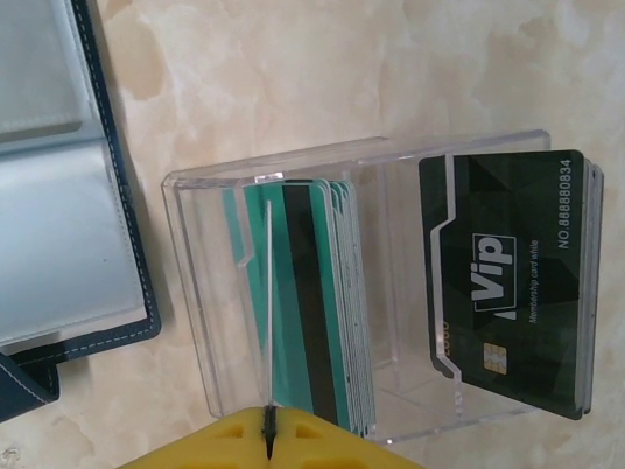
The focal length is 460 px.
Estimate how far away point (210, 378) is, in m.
0.195
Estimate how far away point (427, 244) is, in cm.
17.7
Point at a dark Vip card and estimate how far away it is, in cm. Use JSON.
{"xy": [507, 240], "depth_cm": 15.2}
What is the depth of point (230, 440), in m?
0.077
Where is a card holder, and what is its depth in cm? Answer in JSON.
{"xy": [23, 275], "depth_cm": 14.8}
